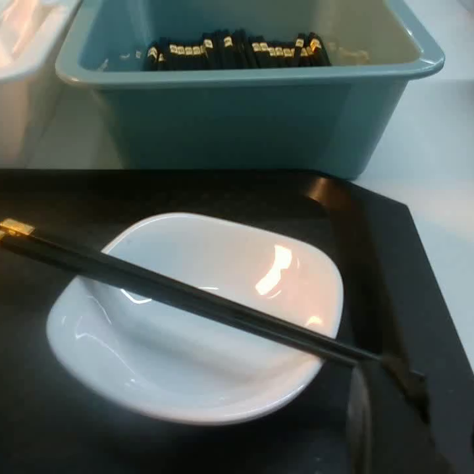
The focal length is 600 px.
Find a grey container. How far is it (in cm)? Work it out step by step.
Pixel: (298, 117)
Edges: (89, 89), (404, 89)
Size in the image = 404 − 89 = 315 px
Real size ≈ 18.8 cm
Distance from the camera = focal length × real size ÷ size in the image = 600 × 18.8 ÷ 315 = 35.8 cm
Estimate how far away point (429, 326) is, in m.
0.291
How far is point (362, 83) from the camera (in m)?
0.358
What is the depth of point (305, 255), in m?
0.301
